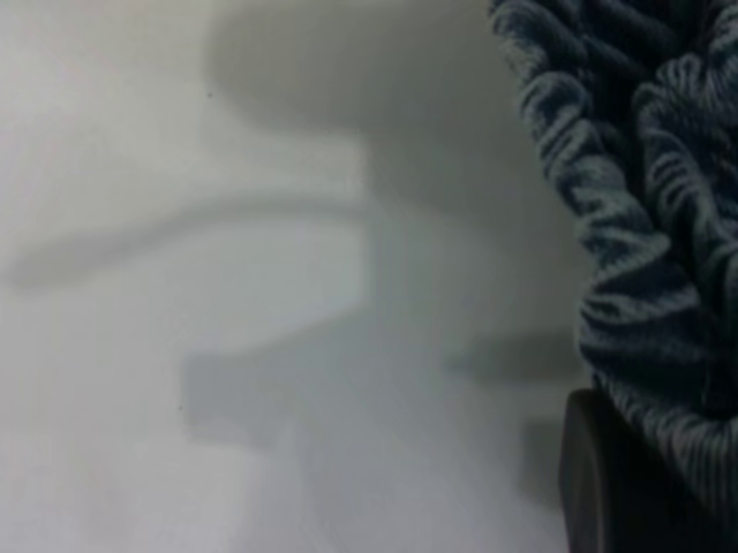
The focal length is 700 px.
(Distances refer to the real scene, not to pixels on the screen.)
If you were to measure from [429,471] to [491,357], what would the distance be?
1.08 inches

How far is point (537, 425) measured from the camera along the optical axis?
0.492 feet

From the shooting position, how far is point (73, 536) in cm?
14.4

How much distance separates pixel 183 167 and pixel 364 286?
1.68 inches

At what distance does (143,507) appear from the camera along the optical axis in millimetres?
145

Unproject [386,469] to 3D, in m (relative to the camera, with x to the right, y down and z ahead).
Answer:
(0.002, 0.039, 0.148)

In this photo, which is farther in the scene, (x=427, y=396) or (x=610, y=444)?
(x=427, y=396)

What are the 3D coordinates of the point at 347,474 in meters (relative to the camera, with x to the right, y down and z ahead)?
(-0.006, 0.040, 0.148)

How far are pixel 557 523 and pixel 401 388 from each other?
4.5 cm

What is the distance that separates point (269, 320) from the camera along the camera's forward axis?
143mm

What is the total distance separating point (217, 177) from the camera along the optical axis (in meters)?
0.140

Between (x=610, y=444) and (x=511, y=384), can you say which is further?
(x=511, y=384)

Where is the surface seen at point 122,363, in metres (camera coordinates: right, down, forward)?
(-0.051, 0.016, 0.142)

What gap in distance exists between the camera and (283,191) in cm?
14.1

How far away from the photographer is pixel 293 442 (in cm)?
14.6

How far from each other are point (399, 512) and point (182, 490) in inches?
1.77

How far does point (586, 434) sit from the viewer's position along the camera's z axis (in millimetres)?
111

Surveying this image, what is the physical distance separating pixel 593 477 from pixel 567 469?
1.05 inches

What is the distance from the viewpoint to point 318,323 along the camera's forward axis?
14.4 centimetres

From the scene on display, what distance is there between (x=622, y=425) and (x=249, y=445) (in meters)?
0.074
